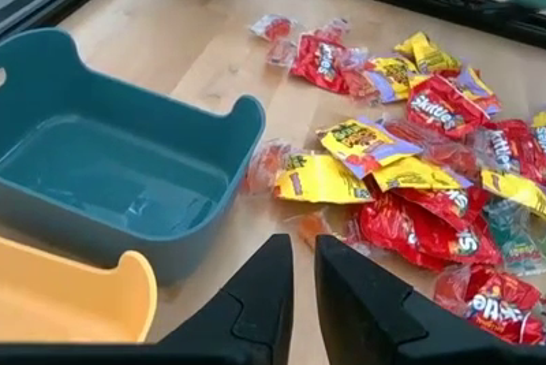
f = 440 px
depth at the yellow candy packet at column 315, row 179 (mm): 362
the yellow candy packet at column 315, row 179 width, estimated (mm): 69
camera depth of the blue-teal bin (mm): 358
